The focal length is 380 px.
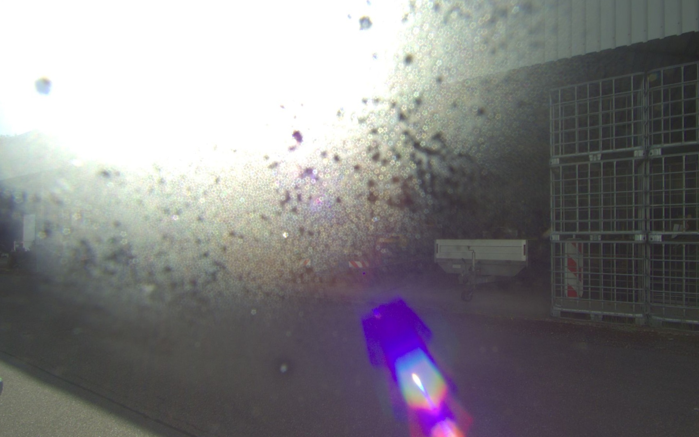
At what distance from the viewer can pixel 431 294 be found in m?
8.29

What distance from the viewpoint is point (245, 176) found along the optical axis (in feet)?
76.5

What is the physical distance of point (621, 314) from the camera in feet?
18.8

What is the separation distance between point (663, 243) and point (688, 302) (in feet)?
5.46

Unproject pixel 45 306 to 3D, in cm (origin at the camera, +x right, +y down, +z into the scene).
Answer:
(-610, 169, 748)

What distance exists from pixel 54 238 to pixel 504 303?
57.4 feet

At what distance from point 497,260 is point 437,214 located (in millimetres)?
9720

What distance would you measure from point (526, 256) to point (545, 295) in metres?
1.08

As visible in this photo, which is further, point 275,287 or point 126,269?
point 126,269

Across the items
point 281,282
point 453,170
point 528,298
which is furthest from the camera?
point 453,170

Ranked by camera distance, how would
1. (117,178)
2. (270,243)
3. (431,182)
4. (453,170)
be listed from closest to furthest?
(270,243)
(453,170)
(431,182)
(117,178)

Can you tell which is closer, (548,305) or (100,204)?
(548,305)

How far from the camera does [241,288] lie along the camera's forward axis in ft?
30.4

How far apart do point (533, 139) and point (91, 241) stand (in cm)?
1782

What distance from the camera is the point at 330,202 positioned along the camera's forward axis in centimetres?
1192

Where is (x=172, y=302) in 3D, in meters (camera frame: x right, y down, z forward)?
(-3.66, 1.68, 7.79)

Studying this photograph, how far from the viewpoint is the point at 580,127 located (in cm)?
668

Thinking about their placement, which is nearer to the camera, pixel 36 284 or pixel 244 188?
pixel 36 284

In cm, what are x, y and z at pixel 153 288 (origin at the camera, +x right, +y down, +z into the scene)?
(-506, 175, 970)

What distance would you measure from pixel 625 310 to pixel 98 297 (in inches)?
404

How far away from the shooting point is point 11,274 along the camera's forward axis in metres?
13.0

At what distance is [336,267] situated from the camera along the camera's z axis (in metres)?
9.18

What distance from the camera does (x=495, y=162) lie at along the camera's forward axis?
17396 mm
